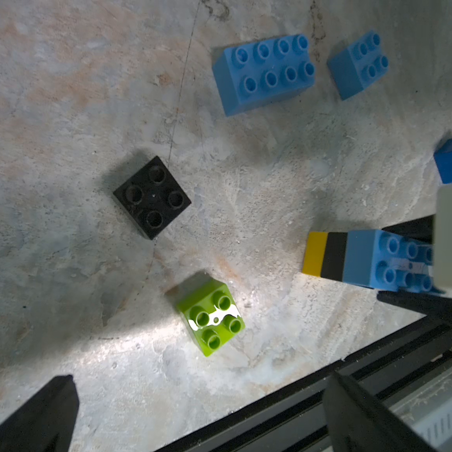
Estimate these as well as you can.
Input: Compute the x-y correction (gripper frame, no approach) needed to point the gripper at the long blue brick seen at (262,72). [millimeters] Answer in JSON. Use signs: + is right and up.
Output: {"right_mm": 40, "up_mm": 101}
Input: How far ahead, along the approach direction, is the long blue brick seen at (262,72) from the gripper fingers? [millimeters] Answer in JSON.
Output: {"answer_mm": 131}
